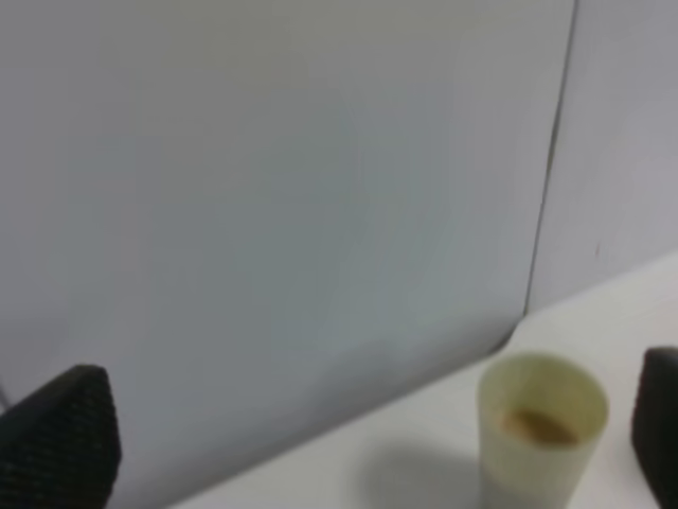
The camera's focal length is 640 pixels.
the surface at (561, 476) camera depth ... 41 cm.
